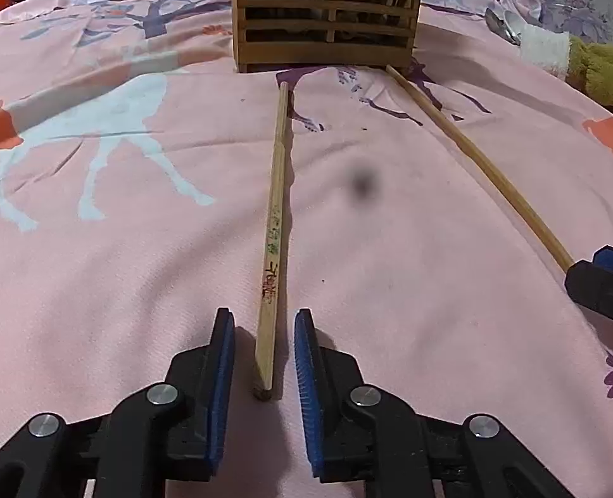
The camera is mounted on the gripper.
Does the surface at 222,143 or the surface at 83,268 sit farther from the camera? surface at 222,143
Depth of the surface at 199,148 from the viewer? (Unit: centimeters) 19.6
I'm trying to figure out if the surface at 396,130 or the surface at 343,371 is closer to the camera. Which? surface at 343,371
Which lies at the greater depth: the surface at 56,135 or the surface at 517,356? surface at 56,135
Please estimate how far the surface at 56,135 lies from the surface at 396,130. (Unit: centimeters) 21.0
